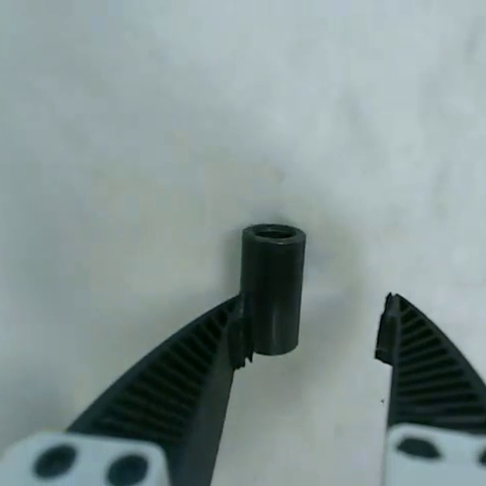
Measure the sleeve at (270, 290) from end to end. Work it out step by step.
Real size: about 3.9 cm
Edges: (268, 355), (274, 224)
Size in the image = sqrt((274 - 268)^2 + (355 - 224)^2) = 131 px
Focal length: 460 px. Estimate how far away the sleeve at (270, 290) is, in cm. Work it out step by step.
Depth = focal length * real size / size in the image = 460 * 3.9 / 131 = 13.7 cm
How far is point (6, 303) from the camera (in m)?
0.170
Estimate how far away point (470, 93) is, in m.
0.124
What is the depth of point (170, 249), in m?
0.152
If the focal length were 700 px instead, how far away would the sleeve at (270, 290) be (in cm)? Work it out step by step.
Depth = focal length * real size / size in the image = 700 * 3.9 / 131 = 20.8 cm
